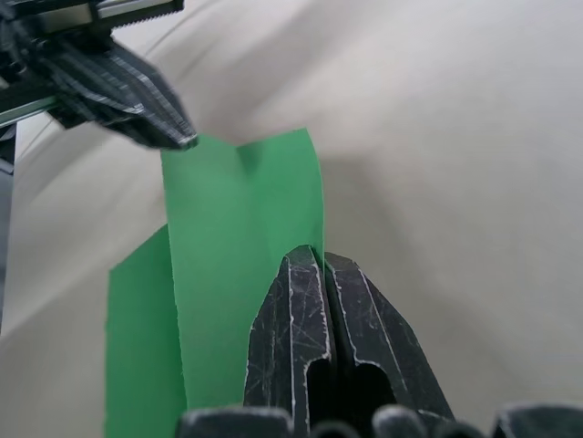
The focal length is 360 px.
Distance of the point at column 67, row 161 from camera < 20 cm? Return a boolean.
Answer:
False
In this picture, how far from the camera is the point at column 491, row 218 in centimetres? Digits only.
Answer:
11.0
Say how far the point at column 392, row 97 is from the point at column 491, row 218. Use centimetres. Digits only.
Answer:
6.9
